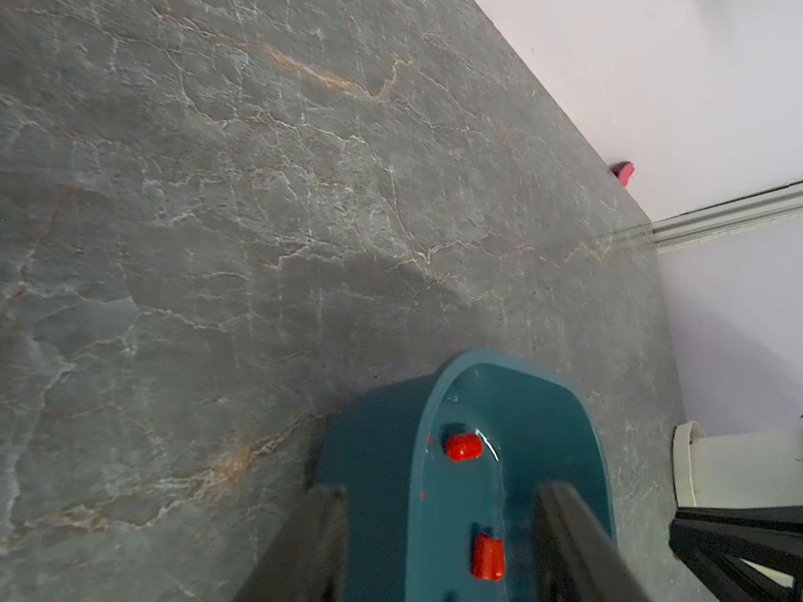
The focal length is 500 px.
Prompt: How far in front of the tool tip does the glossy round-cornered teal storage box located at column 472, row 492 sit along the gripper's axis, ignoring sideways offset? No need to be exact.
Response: 12 cm

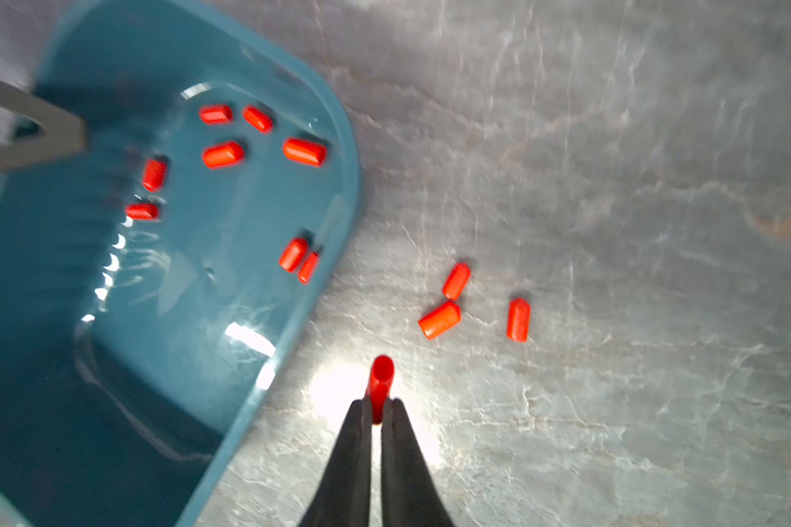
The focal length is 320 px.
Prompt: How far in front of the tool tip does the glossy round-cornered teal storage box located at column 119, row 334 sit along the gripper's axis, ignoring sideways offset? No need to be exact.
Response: 10 cm

